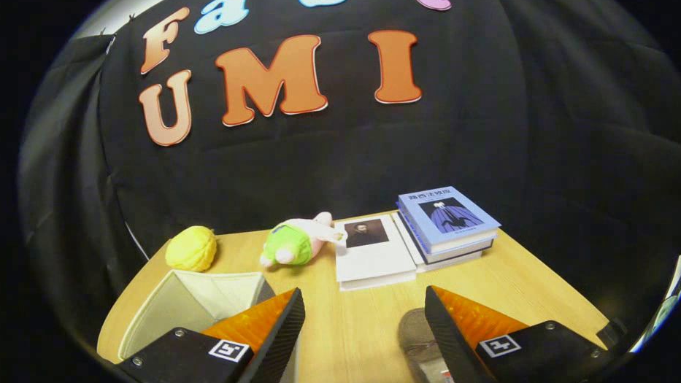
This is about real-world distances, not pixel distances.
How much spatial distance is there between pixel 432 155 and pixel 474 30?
2.016 ft

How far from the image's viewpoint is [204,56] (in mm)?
605

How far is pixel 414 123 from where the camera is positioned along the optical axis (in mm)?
740

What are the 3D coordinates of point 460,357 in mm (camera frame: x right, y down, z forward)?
(46, 79, 65)

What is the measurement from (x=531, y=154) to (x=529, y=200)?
0.229 meters

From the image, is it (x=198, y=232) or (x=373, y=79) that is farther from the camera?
(x=373, y=79)

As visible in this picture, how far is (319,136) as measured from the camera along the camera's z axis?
74.6cm

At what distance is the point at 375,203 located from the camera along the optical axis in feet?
2.757

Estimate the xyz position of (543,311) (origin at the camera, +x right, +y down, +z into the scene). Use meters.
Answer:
(0.348, 0.245, 0.250)

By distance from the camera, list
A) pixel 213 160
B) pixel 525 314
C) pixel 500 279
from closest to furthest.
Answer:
pixel 525 314
pixel 500 279
pixel 213 160

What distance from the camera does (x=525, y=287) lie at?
0.322 meters

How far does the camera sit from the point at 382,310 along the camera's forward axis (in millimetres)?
375

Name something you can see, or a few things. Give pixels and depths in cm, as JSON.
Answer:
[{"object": "shoe", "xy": [421, 351], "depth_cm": 22.2}, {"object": "storage box", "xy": [189, 303], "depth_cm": 31.4}, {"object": "counter", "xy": [357, 358], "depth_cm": 27.7}]

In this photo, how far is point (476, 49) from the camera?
2.047 ft

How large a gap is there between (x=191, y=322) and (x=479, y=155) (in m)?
1.008

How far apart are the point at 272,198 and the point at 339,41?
0.649 m

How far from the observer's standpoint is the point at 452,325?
87 mm

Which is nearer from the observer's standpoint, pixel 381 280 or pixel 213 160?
pixel 381 280
